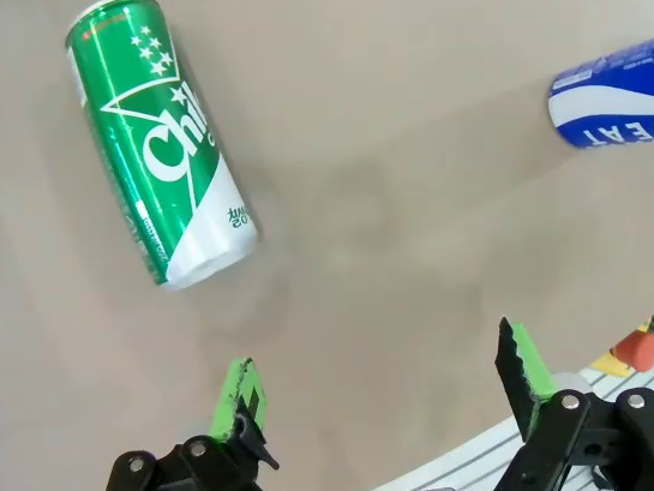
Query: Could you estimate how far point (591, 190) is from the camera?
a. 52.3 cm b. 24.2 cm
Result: b. 24.2 cm
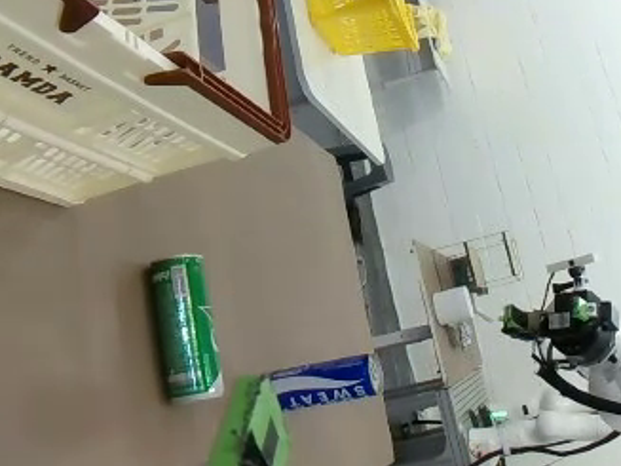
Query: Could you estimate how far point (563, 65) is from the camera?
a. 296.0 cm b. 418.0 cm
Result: b. 418.0 cm
